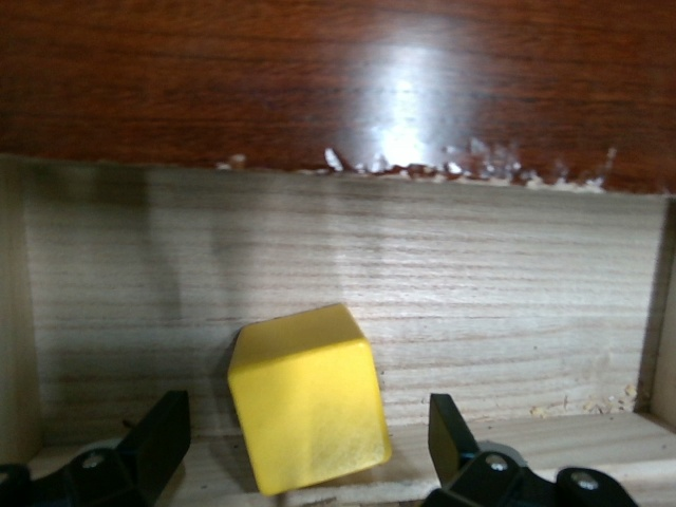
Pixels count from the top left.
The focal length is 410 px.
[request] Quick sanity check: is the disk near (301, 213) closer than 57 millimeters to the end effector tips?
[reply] Disk not visible.
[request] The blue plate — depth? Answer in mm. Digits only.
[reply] Not in frame.
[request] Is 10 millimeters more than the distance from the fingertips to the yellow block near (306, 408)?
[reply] No.
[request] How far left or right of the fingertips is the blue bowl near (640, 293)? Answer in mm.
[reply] Not in the image.
